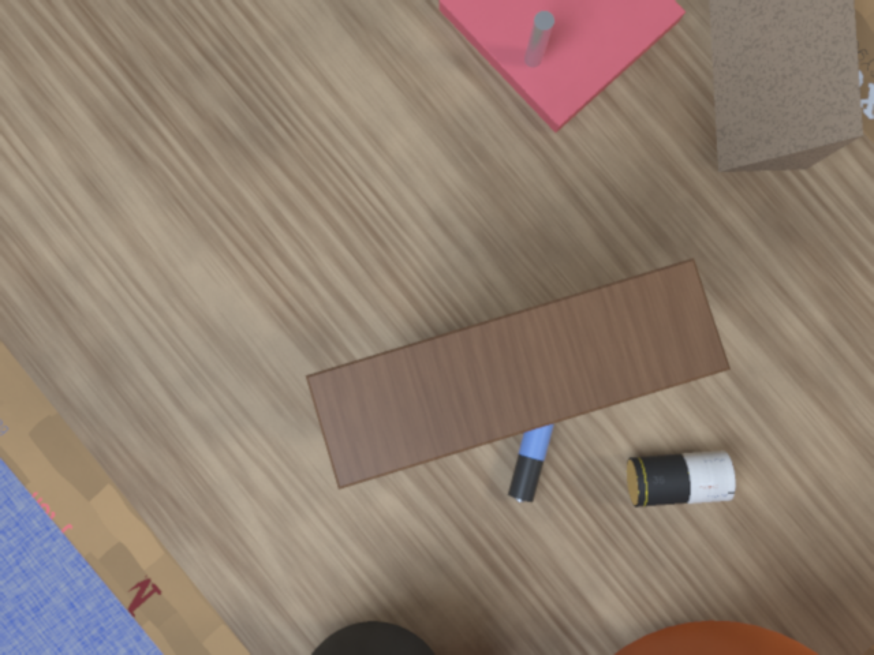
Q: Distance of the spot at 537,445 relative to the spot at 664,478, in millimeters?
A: 66 mm
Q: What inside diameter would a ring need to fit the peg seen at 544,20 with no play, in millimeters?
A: 10 mm
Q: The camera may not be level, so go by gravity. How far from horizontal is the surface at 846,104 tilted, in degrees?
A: 52°
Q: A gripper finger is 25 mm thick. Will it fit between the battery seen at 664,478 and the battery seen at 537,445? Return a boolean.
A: True
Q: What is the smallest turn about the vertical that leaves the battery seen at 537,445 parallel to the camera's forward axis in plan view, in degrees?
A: 15°
